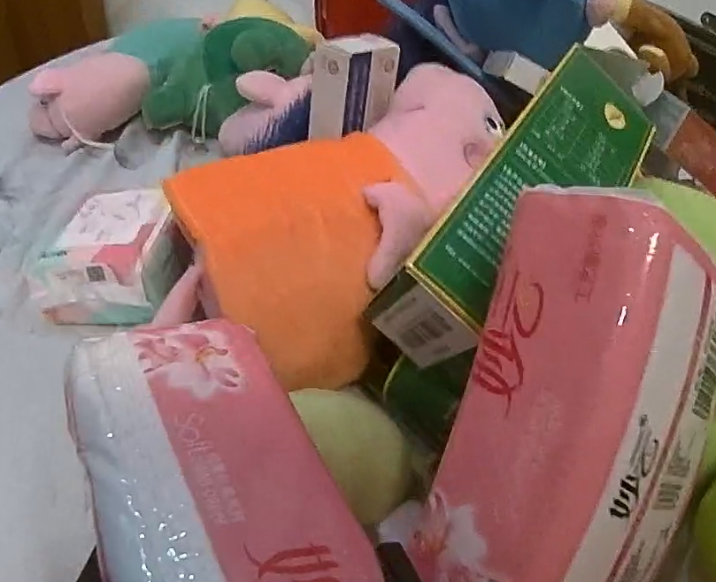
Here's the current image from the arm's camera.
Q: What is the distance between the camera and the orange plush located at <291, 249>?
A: The depth is 19.9 cm.
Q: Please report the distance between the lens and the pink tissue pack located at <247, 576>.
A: The camera is 7.9 cm from the pink tissue pack located at <247, 576>.
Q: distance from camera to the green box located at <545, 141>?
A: About 18.7 cm.
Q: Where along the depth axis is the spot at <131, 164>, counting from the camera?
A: 38.2 cm.
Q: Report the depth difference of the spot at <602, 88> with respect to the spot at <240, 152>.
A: Depth difference is -15.8 cm.
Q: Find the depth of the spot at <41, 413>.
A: I'd estimate 21.6 cm.
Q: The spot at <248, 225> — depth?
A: Approximately 19.8 cm.
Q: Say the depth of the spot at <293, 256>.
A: Maybe 19.9 cm.
